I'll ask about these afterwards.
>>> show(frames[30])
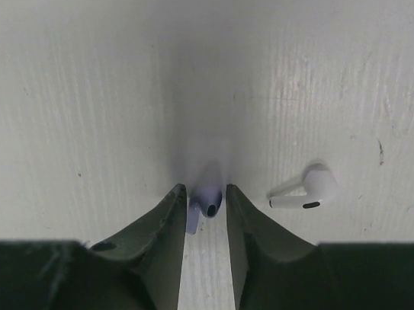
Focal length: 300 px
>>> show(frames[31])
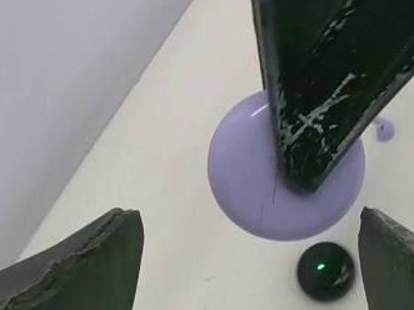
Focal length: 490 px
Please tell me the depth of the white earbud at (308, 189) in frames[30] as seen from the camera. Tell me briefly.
Estimated at 5.9 in.
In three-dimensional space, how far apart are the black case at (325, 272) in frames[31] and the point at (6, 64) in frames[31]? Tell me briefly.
It comes to 18.0 in.
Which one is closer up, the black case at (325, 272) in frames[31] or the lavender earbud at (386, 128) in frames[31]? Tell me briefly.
The closer one is the black case.
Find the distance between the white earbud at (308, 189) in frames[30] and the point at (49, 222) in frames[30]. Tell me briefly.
approx 5.6 in
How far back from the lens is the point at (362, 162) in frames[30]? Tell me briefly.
About 5.7 in from the camera.
